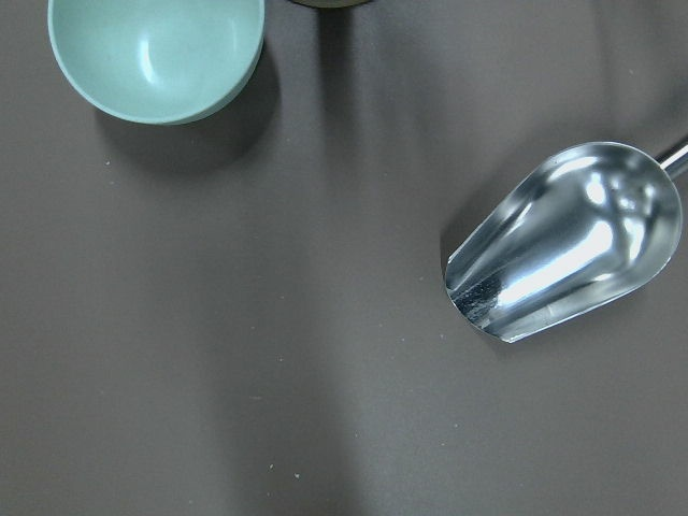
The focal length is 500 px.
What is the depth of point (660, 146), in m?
0.34
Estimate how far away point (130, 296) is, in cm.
35.5
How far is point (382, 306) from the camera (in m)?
0.35
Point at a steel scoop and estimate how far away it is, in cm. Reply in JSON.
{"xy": [588, 228], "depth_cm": 31.3}
